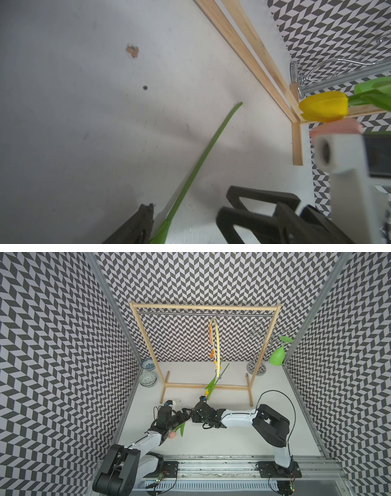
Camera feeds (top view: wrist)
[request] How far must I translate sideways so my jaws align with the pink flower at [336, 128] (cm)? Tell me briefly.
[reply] Roughly 12.0 cm right.
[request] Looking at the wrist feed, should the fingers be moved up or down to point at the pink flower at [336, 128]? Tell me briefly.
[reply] Up, in the image.
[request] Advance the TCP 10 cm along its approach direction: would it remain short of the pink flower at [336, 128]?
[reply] No
